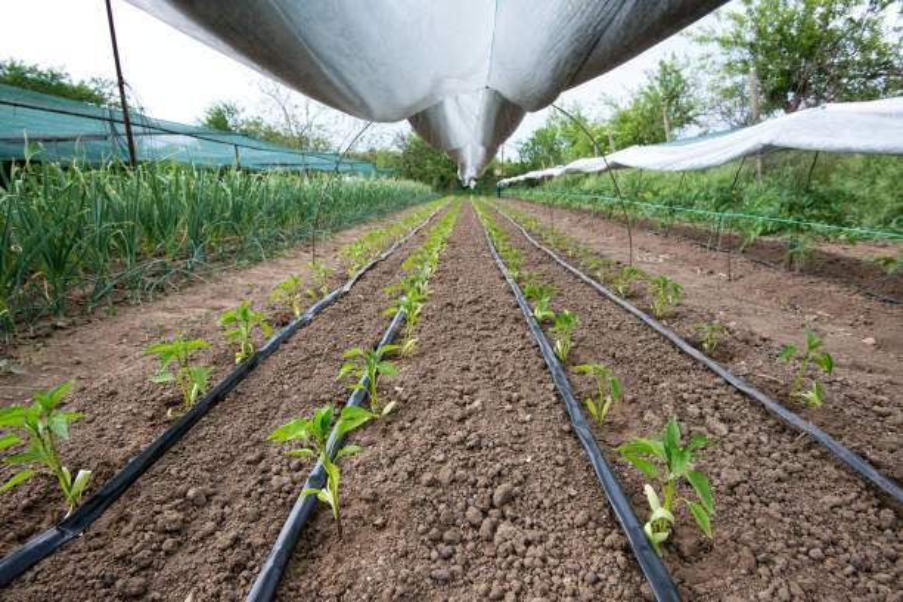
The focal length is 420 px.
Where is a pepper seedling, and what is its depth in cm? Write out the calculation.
Location: (670, 478)
Endpoints: (660, 555), (669, 422)
Apparent span = √((669 − 660)² + (555 − 422)²) = 133 px
Physical span ≈ 19.0 cm
Distance = focal length × physical span / apparent span = 420 × 19.0 / 133 = 60.0 cm
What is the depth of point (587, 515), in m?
0.630
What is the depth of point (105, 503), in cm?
62.7
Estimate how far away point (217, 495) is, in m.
0.657
